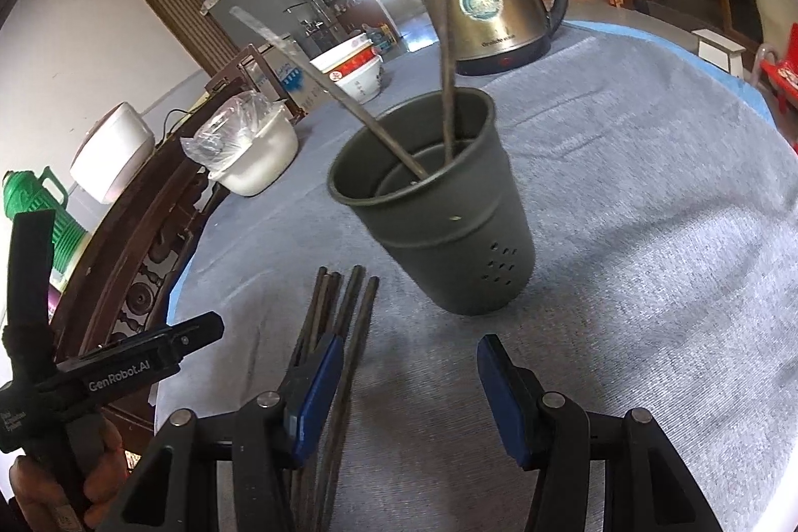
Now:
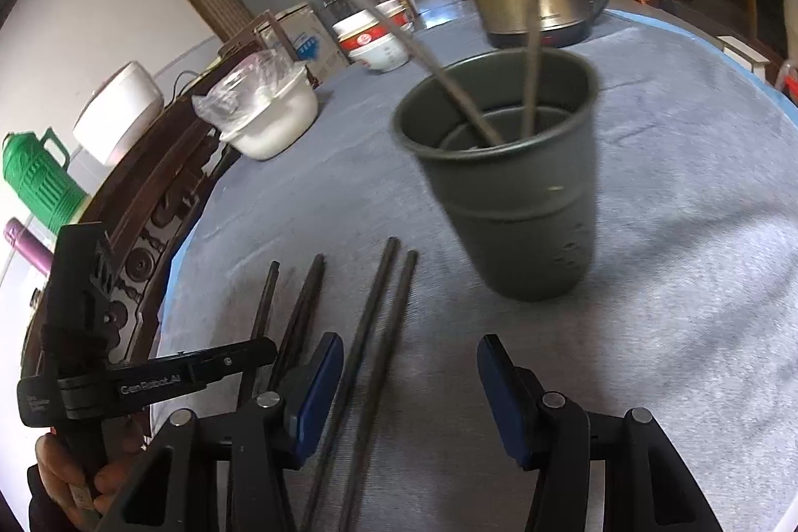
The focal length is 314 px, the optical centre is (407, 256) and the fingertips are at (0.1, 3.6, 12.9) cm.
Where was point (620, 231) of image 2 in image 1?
[560, 244]
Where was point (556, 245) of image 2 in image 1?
[479, 265]
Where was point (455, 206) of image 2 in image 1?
[389, 242]
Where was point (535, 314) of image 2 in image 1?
[473, 327]
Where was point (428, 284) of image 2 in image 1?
[387, 305]
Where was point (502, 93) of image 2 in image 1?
[430, 131]
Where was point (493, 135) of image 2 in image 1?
[421, 172]
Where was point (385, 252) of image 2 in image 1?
[350, 279]
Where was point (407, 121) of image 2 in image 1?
[340, 173]
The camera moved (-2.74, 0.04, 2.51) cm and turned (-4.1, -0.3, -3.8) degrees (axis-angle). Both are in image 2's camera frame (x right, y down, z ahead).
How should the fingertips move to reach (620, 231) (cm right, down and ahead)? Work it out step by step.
Match in image 1: (560, 244)
Lens distortion: too large to triangulate
Depth ≈ 14.8 cm
Right of the camera ≈ 12.1 cm
Down from the camera ≈ -1.4 cm
From the fingertips = (right, down, depth) − fingertips = (12.1, -1.4, 14.8) − (0.1, 3.6, 12.9) = (12.0, -5.0, 1.9) cm
Between the fingers? no
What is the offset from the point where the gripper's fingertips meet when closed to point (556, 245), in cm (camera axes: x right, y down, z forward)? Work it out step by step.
Match in image 1: (479, 265)
Lens distortion: too large to triangulate
Depth ≈ 11.5 cm
Right of the camera ≈ 5.9 cm
Down from the camera ≈ -0.4 cm
From the fingertips = (right, down, depth) − fingertips = (5.9, -0.4, 11.5) − (0.1, 3.6, 12.9) = (5.8, -4.0, -1.4) cm
Between the fingers? no
